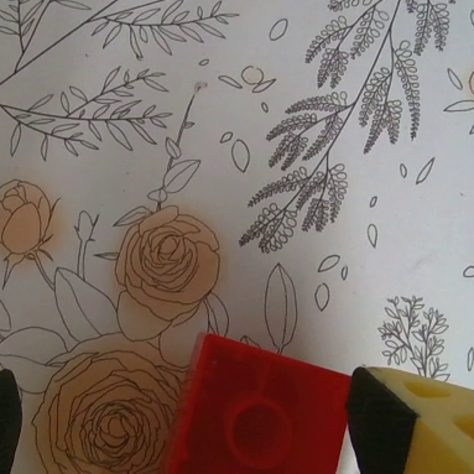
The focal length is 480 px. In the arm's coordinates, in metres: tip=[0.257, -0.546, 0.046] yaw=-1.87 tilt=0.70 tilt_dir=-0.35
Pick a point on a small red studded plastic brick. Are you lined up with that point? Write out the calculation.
Small red studded plastic brick: at (250, 438)
Where the gripper would land, going straight down: (182, 390)
Gap right in the picture ≈ 0.012 m
Gap up in the picture ≈ -0.009 m
Picture right, in the arm's axes = (cos(yaw), sin(yaw)) = (cos(-1.87), sin(-1.87)) = (-0.295, -0.956)
Picture up, in the arm's axes = (-sin(yaw), cos(yaw)) = (0.956, -0.295)
Move = gap right * picture right + gap up * picture up = 0.012 * (-0.295, -0.956) + (-0.009) * (0.956, -0.295) = (-0.012, -0.009) m
New position = tip + move = (0.257, -0.546) + (-0.012, -0.009) = (0.245, -0.555) m
Distance to move = sqrt((-0.012)^2 + (-0.009)^2) = 0.015 m
Lined up (within 0.02 m)? 0.015 < 0.02, so yes
